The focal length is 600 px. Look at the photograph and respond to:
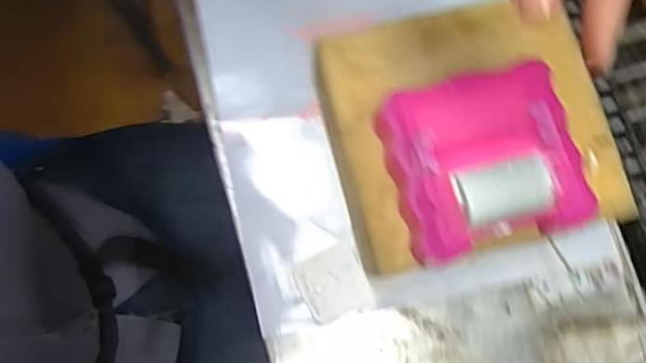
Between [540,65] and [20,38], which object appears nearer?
[540,65]

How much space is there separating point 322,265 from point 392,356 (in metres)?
0.088

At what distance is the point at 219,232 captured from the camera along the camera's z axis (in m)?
0.646

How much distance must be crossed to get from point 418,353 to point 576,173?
19.3 cm

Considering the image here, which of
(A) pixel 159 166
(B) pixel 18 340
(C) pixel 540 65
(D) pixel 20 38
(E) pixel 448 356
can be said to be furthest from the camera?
(D) pixel 20 38

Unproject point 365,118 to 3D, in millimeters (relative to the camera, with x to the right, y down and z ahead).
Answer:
(28, -42, 404)

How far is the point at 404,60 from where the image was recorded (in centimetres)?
42.2

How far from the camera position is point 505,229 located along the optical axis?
1.187ft

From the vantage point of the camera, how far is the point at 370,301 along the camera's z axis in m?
0.478

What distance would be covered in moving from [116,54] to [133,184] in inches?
27.20

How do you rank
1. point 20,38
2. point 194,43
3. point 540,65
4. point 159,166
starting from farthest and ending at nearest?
point 20,38
point 159,166
point 194,43
point 540,65

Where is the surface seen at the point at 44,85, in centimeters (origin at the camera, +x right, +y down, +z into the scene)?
(-55.8, -19.3, 120.9)

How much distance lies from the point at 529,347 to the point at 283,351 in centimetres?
19.2

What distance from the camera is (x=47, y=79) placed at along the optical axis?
1209 mm

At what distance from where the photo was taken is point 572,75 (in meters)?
0.409

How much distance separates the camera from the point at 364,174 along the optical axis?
402mm

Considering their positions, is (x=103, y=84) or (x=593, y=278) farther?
(x=103, y=84)

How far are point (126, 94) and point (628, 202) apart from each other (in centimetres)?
105.2

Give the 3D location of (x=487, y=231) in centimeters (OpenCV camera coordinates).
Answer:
(9.9, 3.0, 36.5)

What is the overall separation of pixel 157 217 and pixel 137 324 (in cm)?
12.8

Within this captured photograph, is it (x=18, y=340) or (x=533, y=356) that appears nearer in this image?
(x=18, y=340)

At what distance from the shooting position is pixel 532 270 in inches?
18.83

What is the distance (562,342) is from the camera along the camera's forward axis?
18.55 inches
